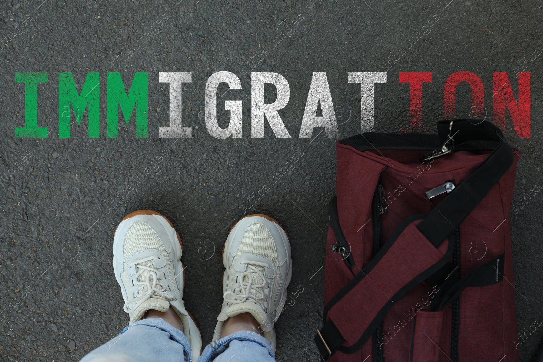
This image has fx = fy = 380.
- What is the distance between the camera and the metal buckle on strap at pixel (445, 146) (cm)?
- 50.8 centimeters.
- How far away does point (251, 305) sit from the point where this was shot (cm)?
- 60.4 centimeters.
- Distance of the white sneaker at pixel (256, 273) from the lens (cm)?
- 63.2 centimeters.
- How far is the metal buckle on strap at pixel (445, 146) from the white sneaker at pixel (256, 273) (cm)?
- 35.0 centimeters.
- What's the camera depth reading for point (238, 118) (cm)?
- 64.9 centimeters.
